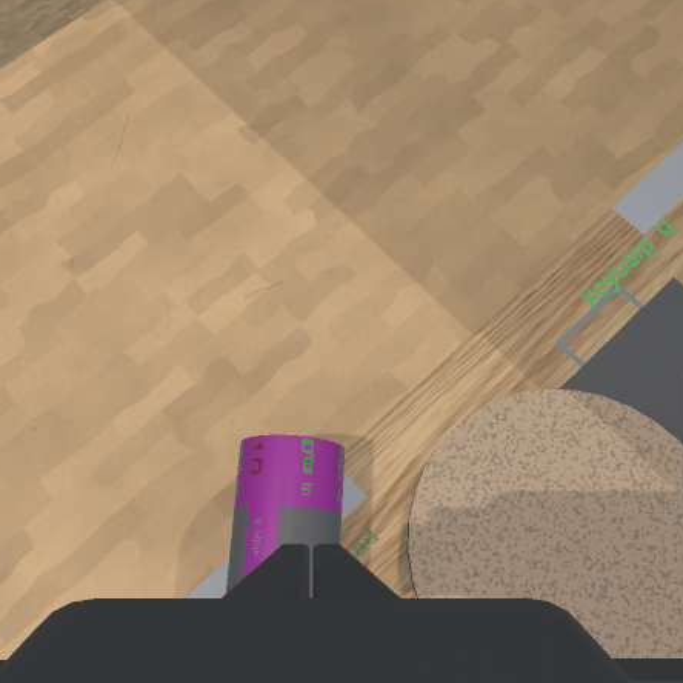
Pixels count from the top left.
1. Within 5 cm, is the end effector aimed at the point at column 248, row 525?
yes
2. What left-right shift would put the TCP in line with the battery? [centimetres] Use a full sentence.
Measured sideways from the fingers, the position of the battery is 0.7 cm left.
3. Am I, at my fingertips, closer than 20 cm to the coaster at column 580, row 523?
yes
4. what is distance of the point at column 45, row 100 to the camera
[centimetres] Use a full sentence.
The estimated depth of the point at column 45, row 100 from the camera is 28.1 cm.
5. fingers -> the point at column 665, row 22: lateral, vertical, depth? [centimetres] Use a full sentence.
The end effector reaches the point at column 665, row 22 with its fingertips after moving 15.2 cm right, 18.0 cm up and 15.8 cm forward.
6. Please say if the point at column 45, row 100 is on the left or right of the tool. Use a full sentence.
With the gripper as reference, the point at column 45, row 100 sits to the left.
